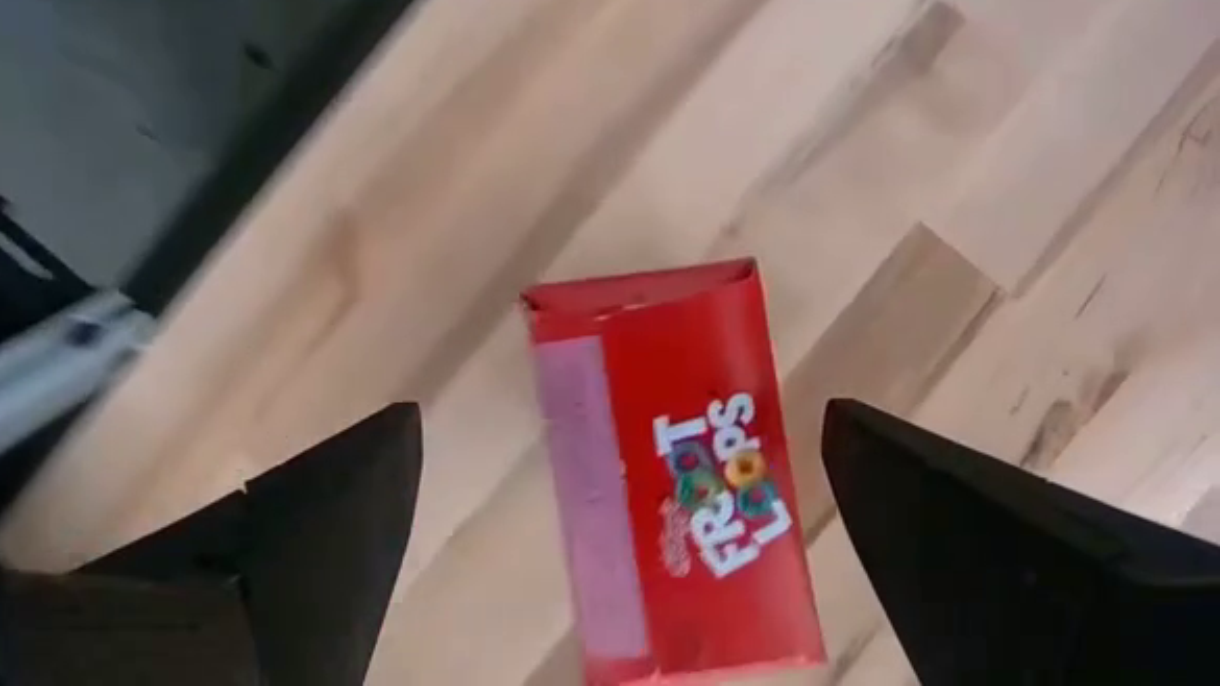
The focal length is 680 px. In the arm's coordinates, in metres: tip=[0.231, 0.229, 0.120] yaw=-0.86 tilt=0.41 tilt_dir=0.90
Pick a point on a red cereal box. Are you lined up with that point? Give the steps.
Red cereal box: pixel (674, 472)
Spot straight below the gripper: (633, 427)
Offset right in the picture ~ 0.006 m
Offset up in the picture ~ -0.007 m
Picture right, in the arm's axes = (cos(yaw), sin(yaw)) = (cos(-0.86), sin(-0.86)) = (0.652, -0.758)
Picture up, in the arm's axes = (-sin(yaw), cos(yaw)) = (0.758, 0.652)
Move = offset right * picture right + offset up * picture up = 0.006 * (0.652, -0.758) + (-0.007) * (0.758, 0.652) = (-0.001, -0.009) m
Target = tip + move = (0.231, 0.229) + (-0.001, -0.009) = (0.230, 0.220) m
Distance to move = sqrt((-0.001)**2 + (-0.009)**2) = 0.009 m
Lined up (within 0.02 m)? 0.009 < 0.02, so yes
